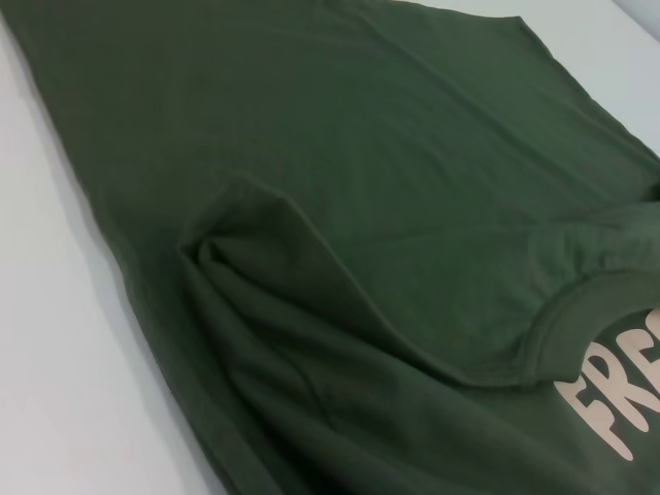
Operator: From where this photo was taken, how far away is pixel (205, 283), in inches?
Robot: 9.7 in.
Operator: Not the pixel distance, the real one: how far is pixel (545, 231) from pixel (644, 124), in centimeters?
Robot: 29.3 cm.
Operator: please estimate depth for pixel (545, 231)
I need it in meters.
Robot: 0.373 m.
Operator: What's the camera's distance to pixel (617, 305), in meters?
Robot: 0.354 m.
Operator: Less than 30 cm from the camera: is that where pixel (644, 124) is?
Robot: No.
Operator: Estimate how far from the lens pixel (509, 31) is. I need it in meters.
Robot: 0.608 m.
